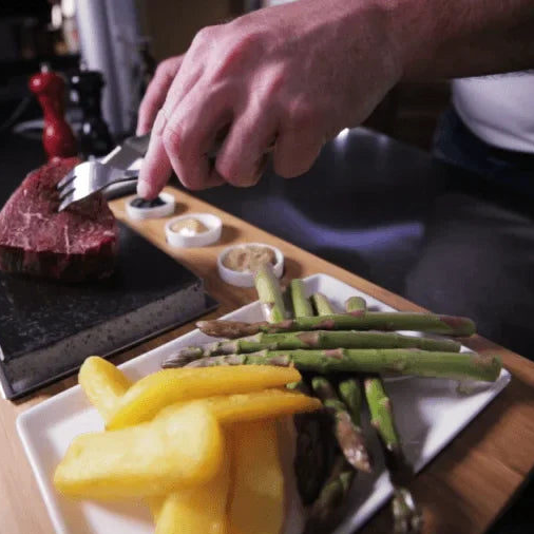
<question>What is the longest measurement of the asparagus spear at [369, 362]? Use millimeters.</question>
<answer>168</answer>
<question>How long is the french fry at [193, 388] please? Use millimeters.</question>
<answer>92</answer>
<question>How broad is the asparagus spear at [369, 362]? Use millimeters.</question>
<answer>11</answer>
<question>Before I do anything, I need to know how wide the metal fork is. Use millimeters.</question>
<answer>29</answer>
